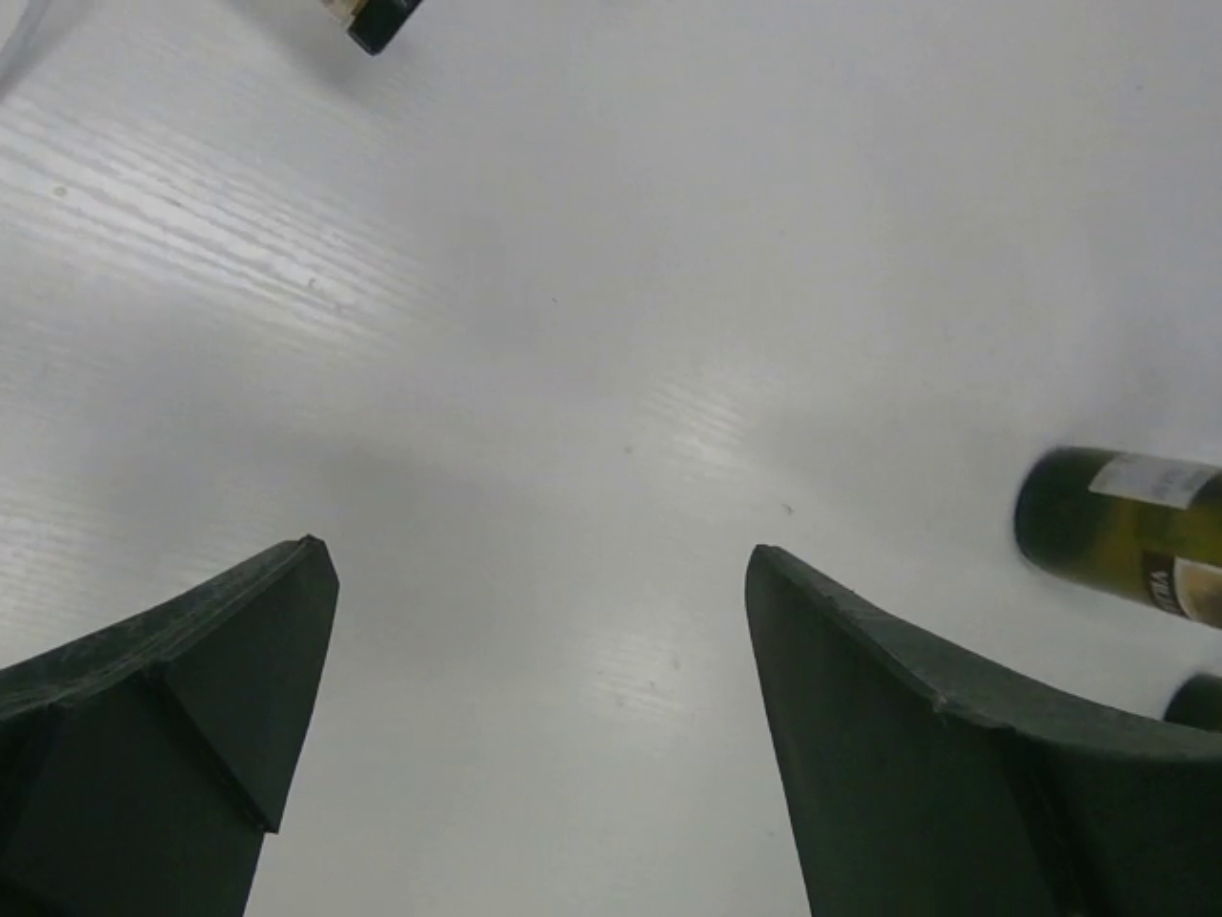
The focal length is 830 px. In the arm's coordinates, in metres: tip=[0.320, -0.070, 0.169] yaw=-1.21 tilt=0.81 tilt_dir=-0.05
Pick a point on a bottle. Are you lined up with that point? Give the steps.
Bottle: at (1217, 543)
Spot straight below the gripper: (374, 444)
Offset right in the image ≈ 0.348 m
Offset up in the image ≈ -0.048 m
Image right, in the arm's axes = (cos(yaw), sin(yaw)) = (cos(-1.21), sin(-1.21)) = (0.353, -0.936)
Image up, in the arm's axes = (-sin(yaw), cos(yaw)) = (0.936, 0.353)
Move = offset right * image right + offset up * image up = 0.348 * (0.353, -0.936) + (-0.048) * (0.936, 0.353) = (0.078, -0.343) m
Goal = tip + move = (0.320, -0.070) + (0.078, -0.343) = (0.398, -0.413) m
Length of the move = sqrt(0.078^2 + (-0.343)^2) = 0.352 m
Lined up (within 0.02 m)? 0.352 >= 0.02, so no
